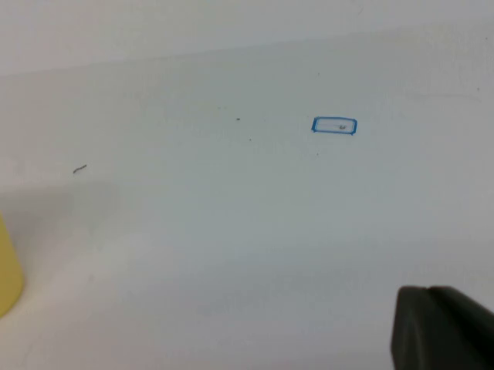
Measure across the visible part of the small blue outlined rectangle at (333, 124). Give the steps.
True span ≈ 3.9 cm
Edge pixels: (312, 123), (357, 127)
Span in pixels = sqrt((357 - 312)^2 + (127 - 123)^2) = 45 px
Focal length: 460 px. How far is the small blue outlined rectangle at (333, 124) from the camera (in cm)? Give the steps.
Distance = focal length * true span / span in pixels = 460 * 3.9 / 45 = 39.9 cm
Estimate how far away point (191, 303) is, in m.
0.290
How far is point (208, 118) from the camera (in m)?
0.435
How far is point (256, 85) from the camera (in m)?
0.471
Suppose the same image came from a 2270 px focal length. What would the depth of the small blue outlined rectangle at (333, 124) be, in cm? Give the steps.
Distance = focal length * true span / span in pixels = 2270 * 3.9 / 45 = 196.7 cm
